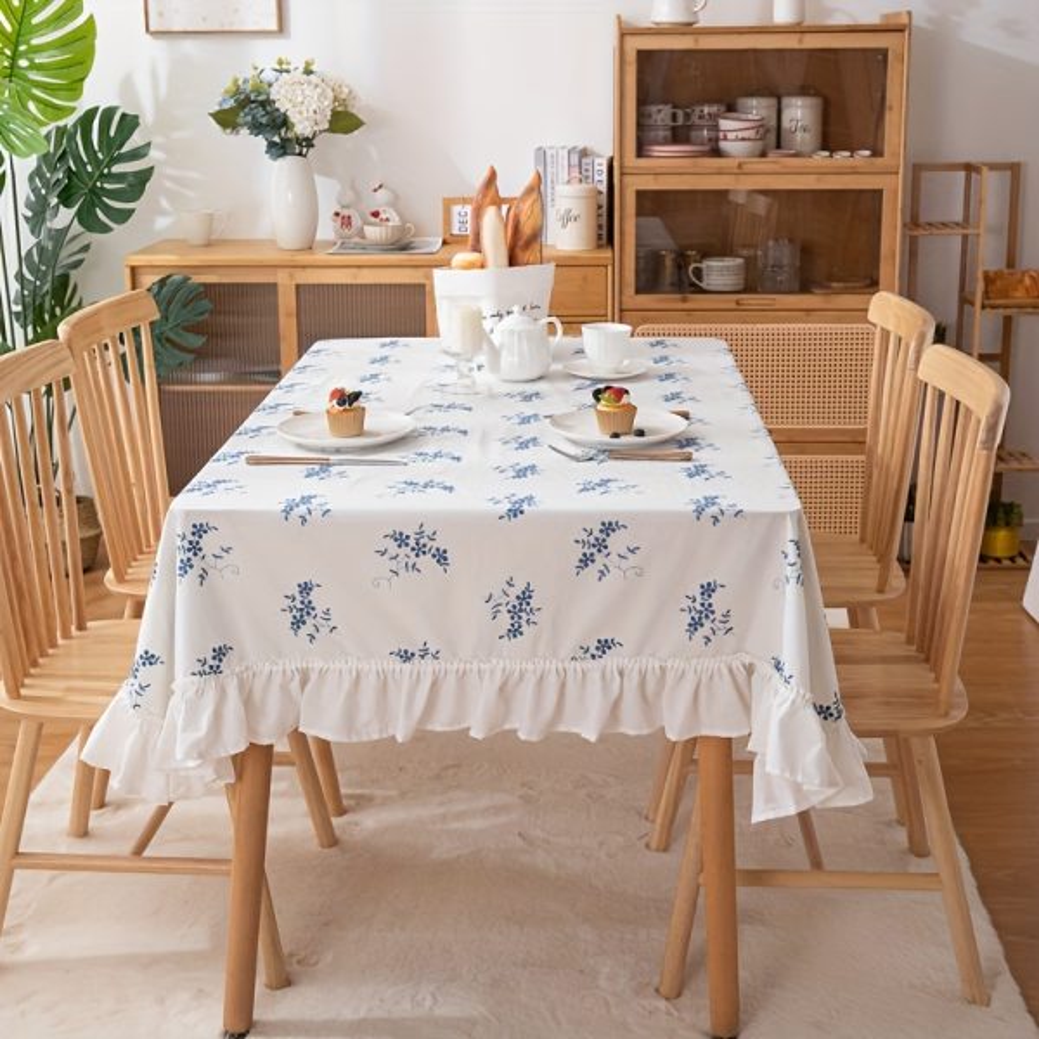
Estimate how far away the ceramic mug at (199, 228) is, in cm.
446.1
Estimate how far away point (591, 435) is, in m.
2.463
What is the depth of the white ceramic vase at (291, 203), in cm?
437.1
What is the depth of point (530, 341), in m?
2.848
